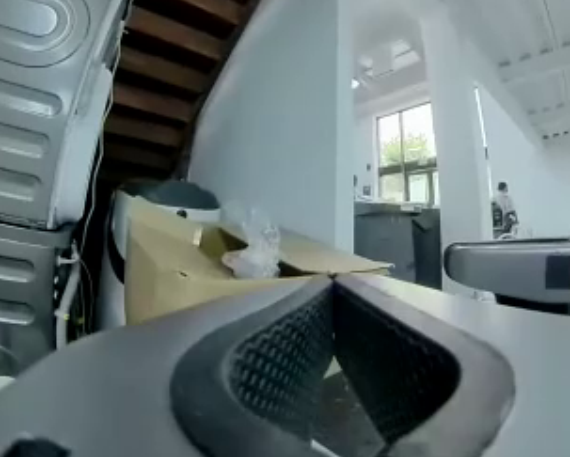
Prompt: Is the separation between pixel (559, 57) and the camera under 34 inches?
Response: no

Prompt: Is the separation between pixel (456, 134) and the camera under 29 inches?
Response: no

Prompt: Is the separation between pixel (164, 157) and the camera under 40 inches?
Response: no

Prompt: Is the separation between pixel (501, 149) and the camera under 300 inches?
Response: yes

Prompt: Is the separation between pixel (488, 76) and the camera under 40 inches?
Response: no

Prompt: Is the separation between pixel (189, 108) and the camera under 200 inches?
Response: yes

